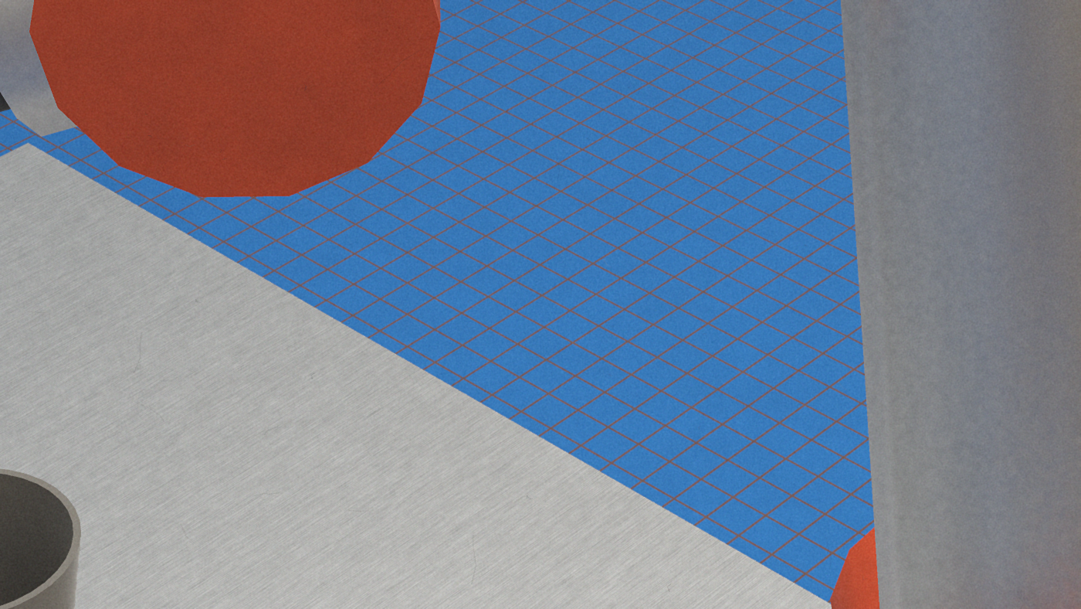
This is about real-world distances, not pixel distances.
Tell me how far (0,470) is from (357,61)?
464 millimetres

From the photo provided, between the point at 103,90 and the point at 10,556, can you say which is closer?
the point at 103,90

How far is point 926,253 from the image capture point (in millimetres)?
804

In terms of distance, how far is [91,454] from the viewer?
1.287 metres

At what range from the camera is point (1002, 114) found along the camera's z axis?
770 millimetres

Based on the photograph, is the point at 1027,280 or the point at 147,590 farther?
the point at 147,590

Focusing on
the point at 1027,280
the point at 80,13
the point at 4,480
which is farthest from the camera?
the point at 4,480

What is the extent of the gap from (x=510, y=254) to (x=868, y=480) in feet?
1.689

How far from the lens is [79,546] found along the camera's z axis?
43.58 inches

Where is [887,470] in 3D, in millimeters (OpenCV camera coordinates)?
(106, 51, 871)

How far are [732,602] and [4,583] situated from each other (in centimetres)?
30.4

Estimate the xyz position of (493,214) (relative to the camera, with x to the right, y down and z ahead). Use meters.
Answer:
(-0.051, -0.098, 3.100)

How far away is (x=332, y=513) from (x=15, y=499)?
0.532 ft

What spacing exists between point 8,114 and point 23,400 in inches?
78.76

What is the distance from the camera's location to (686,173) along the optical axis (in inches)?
124.66

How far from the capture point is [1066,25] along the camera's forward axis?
0.759m

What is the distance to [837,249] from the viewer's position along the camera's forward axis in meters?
3.045

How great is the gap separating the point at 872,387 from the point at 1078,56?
5.50 inches

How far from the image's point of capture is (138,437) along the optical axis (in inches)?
51.07

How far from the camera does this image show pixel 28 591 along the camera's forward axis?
1.162 meters

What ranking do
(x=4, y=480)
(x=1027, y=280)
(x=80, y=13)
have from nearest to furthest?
(x=80, y=13) < (x=1027, y=280) < (x=4, y=480)

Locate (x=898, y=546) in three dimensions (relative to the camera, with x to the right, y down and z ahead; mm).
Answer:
(111, 75, 883)

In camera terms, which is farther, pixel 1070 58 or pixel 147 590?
pixel 147 590
